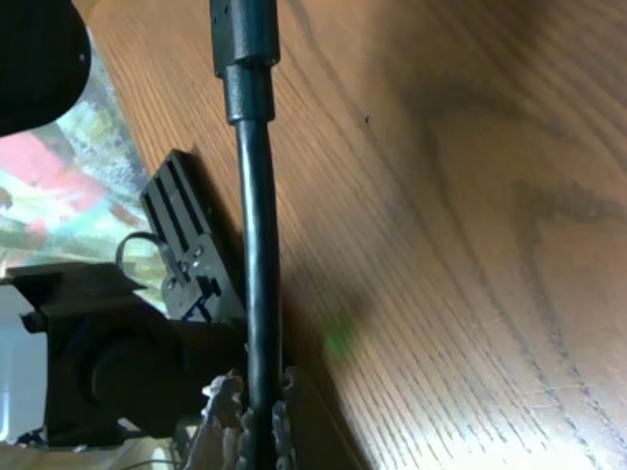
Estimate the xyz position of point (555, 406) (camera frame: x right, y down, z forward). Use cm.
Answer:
(10.5, 7.5, 25.0)

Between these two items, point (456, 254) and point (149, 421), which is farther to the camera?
point (456, 254)

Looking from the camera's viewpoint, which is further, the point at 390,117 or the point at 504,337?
the point at 390,117

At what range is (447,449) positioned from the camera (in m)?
0.277

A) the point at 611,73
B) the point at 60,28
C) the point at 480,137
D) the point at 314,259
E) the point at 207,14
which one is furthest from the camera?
the point at 207,14

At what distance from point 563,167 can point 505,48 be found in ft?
0.244

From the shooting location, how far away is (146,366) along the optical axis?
0.858ft

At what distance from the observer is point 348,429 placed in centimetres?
31.5

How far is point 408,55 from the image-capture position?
33.2 centimetres

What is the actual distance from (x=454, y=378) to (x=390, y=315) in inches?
1.91

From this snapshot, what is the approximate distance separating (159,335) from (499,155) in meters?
0.198

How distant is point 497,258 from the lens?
0.910 feet

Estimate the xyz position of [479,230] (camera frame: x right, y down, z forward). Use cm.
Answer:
(8.4, -0.3, 28.6)

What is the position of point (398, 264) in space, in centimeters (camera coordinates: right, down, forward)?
(4.7, 1.7, 31.3)

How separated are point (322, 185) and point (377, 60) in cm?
8.8

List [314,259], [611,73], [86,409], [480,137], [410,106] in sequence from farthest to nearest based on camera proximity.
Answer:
[314,259] > [410,106] > [480,137] > [611,73] > [86,409]

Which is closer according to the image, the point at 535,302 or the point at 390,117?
the point at 535,302

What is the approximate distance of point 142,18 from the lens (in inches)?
22.34

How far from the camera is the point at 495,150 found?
28.7cm

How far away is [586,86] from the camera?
265 mm

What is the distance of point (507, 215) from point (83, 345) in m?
0.213

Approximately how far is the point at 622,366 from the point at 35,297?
25.9cm

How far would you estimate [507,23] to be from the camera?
0.968 feet
